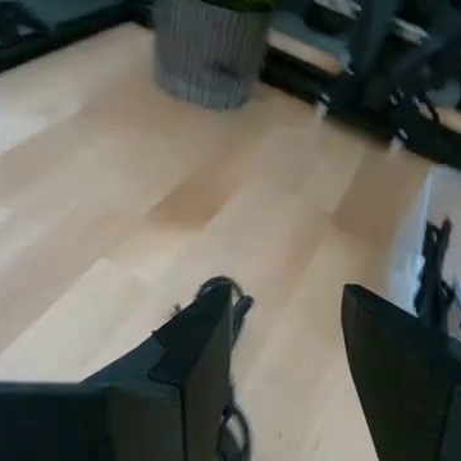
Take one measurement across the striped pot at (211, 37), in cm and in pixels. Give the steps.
True size ≈ 12.2 cm
Edges: (156, 45), (260, 64)
Apparent size = √((260 - 156)² + (64 - 45)²) = 106 px
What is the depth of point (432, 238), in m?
0.372
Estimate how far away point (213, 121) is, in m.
0.485
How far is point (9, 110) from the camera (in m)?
0.414
